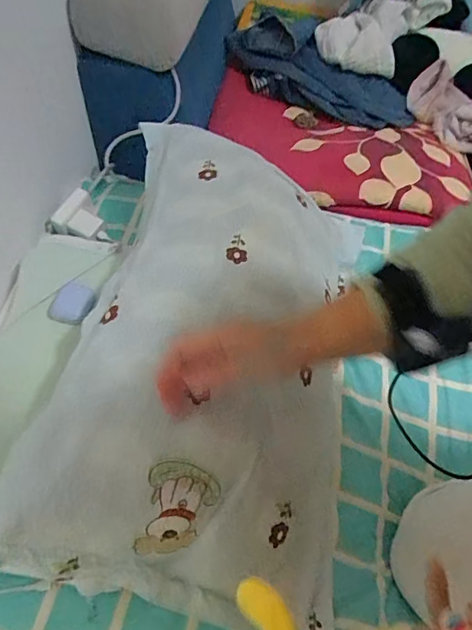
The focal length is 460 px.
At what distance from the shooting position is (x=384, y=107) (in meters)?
1.045

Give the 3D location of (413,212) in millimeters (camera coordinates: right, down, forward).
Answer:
(345, -199, 895)

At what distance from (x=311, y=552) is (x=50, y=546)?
314mm

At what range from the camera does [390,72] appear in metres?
1.066

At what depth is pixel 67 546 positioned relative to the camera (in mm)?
394

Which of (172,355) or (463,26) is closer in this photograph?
(172,355)

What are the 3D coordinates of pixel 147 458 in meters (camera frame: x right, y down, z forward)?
(-0.082, 0.133, 0.428)

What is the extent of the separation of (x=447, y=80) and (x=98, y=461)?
1.077 meters

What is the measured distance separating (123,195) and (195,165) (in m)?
0.274

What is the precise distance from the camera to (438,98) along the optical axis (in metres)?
1.030

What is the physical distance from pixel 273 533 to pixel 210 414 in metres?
0.149

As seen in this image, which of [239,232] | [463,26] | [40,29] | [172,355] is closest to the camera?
[172,355]

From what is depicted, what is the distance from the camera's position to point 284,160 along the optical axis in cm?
90.5

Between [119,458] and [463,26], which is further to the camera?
[463,26]

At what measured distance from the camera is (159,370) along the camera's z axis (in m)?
0.449

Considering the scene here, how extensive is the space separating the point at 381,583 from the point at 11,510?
0.465 metres

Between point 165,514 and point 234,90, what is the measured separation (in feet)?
3.117

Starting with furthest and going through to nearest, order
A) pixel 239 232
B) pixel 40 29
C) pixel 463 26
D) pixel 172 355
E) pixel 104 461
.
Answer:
pixel 463 26, pixel 40 29, pixel 239 232, pixel 172 355, pixel 104 461

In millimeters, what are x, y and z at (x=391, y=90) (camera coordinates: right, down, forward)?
(357, -513, 1053)

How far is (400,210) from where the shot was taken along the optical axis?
2.942 feet

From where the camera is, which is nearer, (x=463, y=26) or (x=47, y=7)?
(x=47, y=7)

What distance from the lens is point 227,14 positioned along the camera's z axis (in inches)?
45.17

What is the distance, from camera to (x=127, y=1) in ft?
2.339
